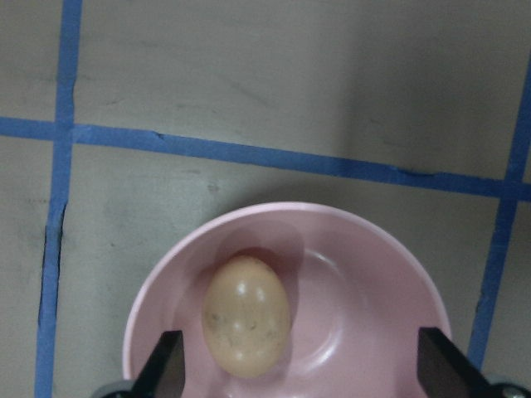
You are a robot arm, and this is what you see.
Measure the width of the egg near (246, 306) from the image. 4.1 cm
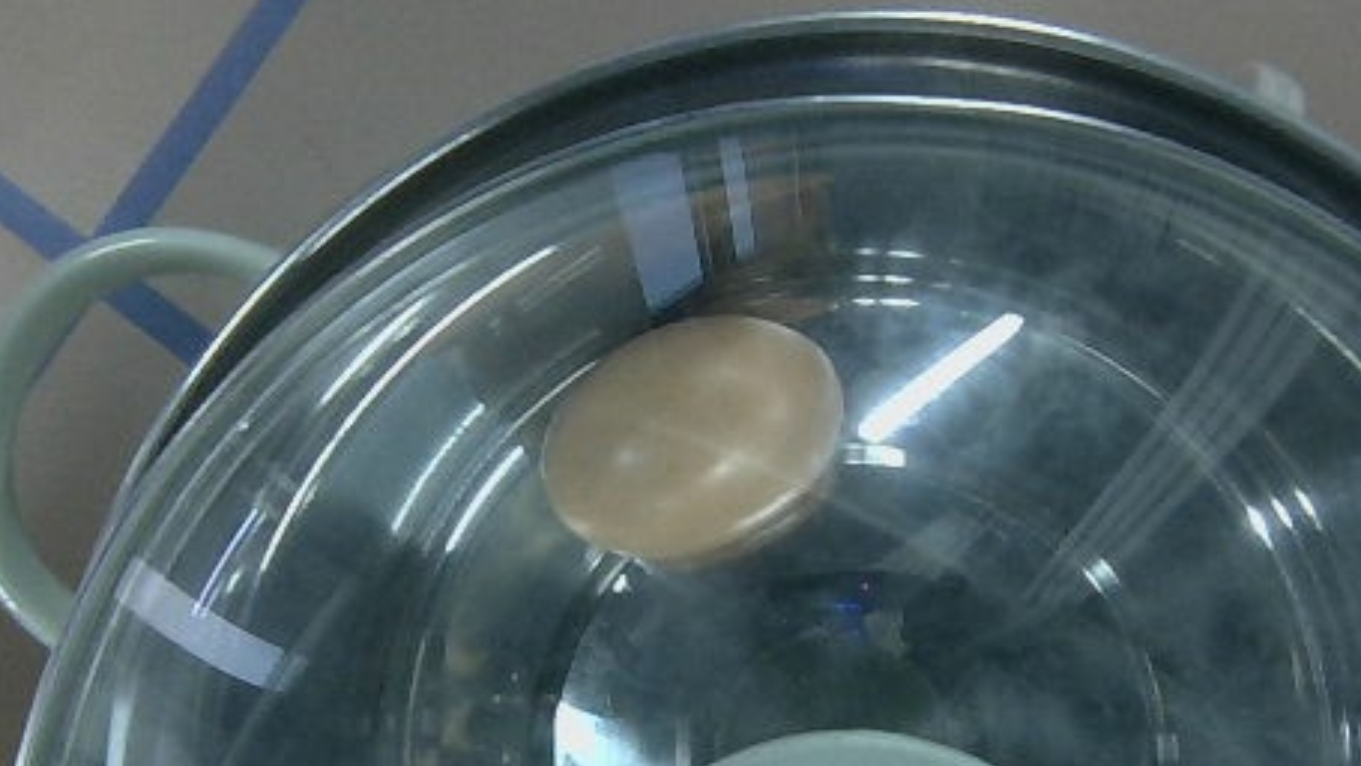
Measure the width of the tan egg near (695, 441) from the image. 4.9 cm
